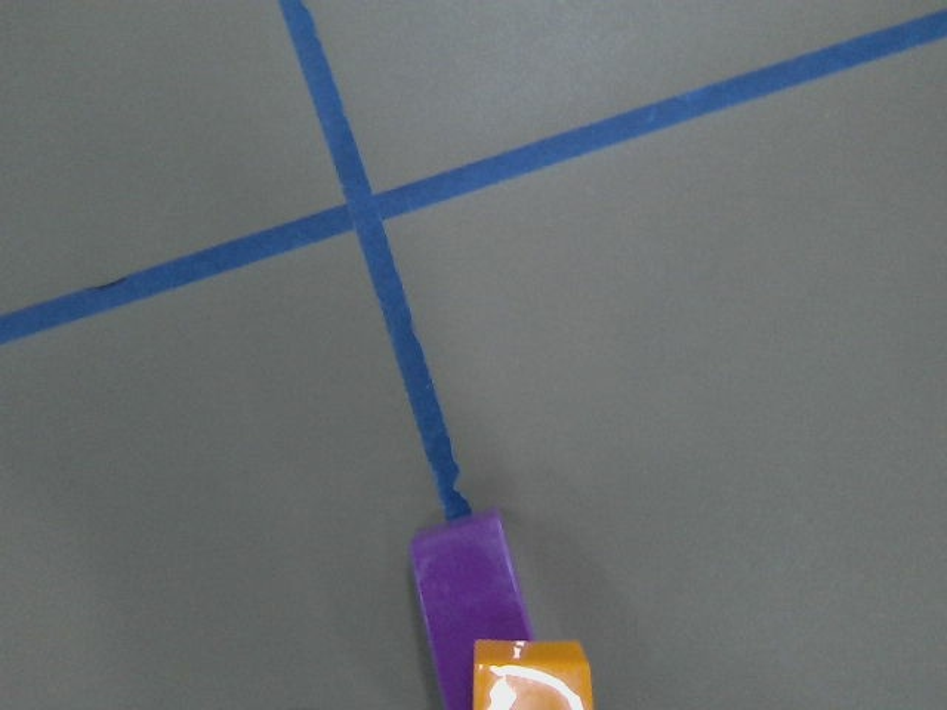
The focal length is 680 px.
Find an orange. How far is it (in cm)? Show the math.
Location: (534, 678)
Opposite edges: (474, 675), (591, 675)
Apparent size = 591 - 474 = 117 px
Real size ≈ 3.2 cm
Depth = focal length × real size / apparent size = 680 × 3.2 / 117 = 18.6 cm
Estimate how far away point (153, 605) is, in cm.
24.0
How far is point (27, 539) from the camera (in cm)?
24.2
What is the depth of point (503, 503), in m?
0.24
